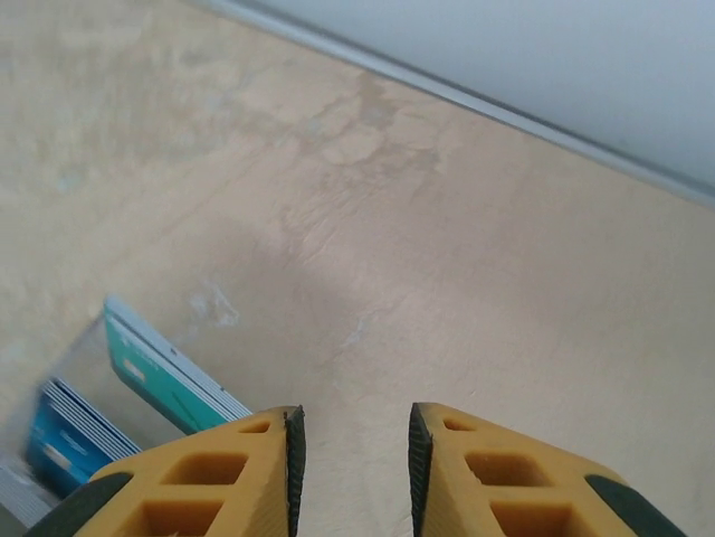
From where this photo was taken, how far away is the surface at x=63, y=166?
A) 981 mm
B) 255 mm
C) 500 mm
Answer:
B
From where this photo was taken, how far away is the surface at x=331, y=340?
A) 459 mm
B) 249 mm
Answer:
B
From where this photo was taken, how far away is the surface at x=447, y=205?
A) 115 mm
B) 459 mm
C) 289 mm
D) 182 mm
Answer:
C
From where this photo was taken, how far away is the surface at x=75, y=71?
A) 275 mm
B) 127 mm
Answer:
A
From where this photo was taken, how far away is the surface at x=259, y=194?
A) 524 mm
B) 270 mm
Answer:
B
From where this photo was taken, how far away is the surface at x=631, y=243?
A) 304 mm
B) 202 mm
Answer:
A
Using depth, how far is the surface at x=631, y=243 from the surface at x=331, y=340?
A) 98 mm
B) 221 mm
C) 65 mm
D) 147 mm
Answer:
B
